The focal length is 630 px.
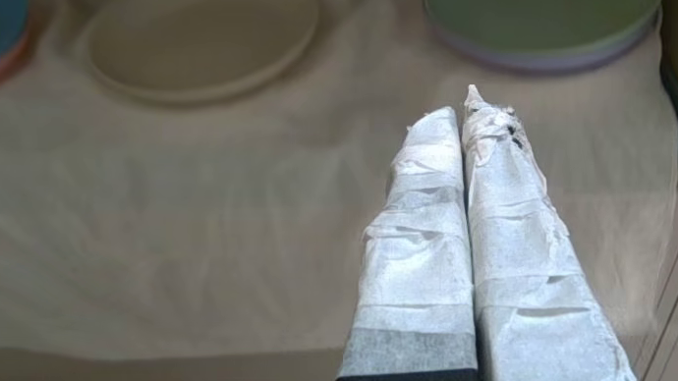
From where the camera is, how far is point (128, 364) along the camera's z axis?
68.9cm

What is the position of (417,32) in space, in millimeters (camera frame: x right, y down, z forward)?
(66, -133, 522)

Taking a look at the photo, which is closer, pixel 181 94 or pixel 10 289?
pixel 181 94

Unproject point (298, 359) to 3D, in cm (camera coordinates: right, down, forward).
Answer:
(-3.9, 17.2, 66.3)

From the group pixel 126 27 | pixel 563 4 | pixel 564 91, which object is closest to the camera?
pixel 564 91

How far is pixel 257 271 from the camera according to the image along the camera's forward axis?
1.791ft

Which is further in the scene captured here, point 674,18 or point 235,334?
point 235,334

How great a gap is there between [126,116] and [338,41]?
179 millimetres

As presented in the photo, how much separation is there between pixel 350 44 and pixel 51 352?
426 mm

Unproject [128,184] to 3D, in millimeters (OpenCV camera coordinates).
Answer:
(-160, -6, 507)

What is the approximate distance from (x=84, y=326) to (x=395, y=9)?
409mm

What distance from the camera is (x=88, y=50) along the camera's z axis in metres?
0.56

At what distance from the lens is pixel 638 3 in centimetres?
46.9

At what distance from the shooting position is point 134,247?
54.0 cm

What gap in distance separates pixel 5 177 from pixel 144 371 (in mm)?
279

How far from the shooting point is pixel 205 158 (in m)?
0.49

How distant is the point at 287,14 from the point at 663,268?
0.41 meters

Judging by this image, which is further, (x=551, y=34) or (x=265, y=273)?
(x=265, y=273)

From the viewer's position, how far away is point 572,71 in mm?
451

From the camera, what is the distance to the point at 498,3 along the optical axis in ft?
1.75

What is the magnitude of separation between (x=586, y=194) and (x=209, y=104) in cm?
30.2

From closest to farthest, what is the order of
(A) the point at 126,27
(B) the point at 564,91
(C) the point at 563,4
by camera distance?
(B) the point at 564,91
(C) the point at 563,4
(A) the point at 126,27

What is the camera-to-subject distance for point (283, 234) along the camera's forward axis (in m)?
0.52
